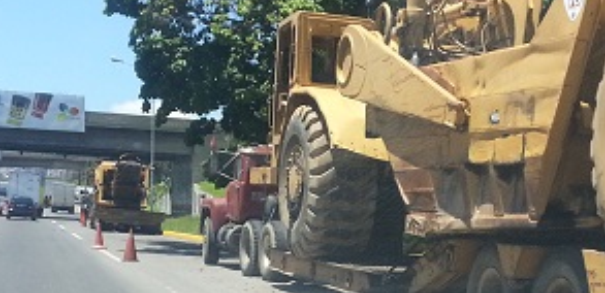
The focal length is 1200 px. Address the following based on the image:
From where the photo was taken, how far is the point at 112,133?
6819cm

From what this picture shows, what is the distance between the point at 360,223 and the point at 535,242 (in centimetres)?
429

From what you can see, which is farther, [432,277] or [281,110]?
[281,110]

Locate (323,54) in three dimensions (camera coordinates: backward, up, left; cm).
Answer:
(-1629, 125, -28)

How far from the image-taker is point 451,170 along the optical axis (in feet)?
35.8

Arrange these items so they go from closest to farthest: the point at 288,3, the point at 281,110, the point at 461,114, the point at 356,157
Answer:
the point at 461,114 < the point at 356,157 < the point at 281,110 < the point at 288,3

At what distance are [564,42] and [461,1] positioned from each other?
328cm

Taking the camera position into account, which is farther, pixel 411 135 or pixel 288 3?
pixel 288 3

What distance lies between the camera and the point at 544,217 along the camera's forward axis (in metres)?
9.30

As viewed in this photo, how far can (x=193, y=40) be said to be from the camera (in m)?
26.9

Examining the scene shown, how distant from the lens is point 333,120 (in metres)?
14.1

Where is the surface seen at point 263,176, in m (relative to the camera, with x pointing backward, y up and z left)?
(-19.23, -0.47, 0.62)

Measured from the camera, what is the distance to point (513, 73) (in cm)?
959

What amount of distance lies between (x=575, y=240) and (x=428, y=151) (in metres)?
2.12

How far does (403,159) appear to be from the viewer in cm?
1195

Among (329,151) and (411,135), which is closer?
(411,135)

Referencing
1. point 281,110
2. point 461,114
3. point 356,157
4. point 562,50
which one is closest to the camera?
point 562,50

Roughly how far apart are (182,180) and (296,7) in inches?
2151

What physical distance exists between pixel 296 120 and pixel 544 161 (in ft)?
21.6

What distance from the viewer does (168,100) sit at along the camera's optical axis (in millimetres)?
27967

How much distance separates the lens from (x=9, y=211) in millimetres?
66267

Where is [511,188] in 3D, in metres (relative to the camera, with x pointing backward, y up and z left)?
(-9.67, -0.35, -1.69)

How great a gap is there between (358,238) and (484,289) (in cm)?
358
